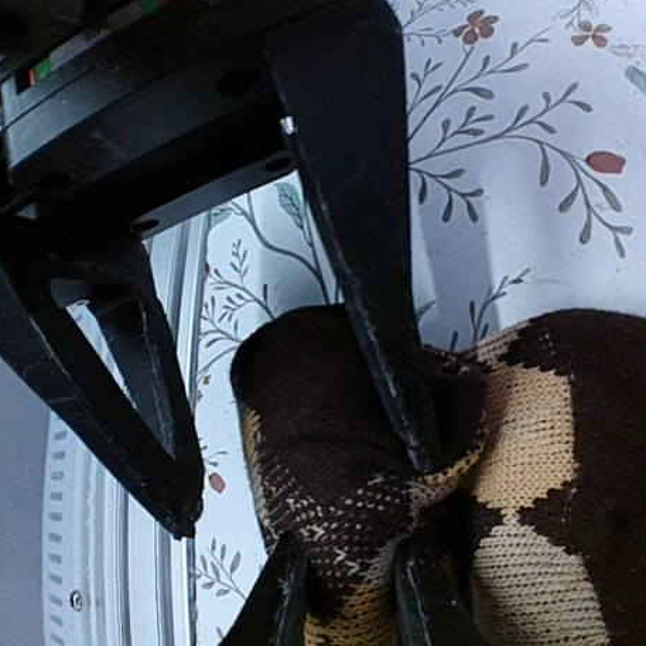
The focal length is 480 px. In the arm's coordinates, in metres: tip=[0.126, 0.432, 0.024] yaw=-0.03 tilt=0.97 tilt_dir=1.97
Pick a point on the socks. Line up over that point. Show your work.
Socks: pixel (600, 448)
Spot straight below the gripper: (353, 549)
Gap right in the image ~ 0.052 m
Gap up in the image ~ 0.016 m
Image right, in the arm's axes = (cos(yaw), sin(yaw)) = (cos(-0.03), sin(-0.03)) = (1.000, -0.030)
Image up, in the arm's axes = (-sin(yaw), cos(yaw)) = (0.030, 1.000)
Move = gap right * image right + gap up * image up = 0.052 * (1.000, -0.030) + 0.016 * (0.030, 1.000) = (0.052, 0.014) m
New position = tip + move = (0.126, 0.432) + (0.052, 0.014) = (0.178, 0.446) m
Length of the move = sqrt(0.052**2 + 0.014**2) = 0.054 m
Lined up before moving (within 0.02 m)? 0.054 >= 0.02, so no
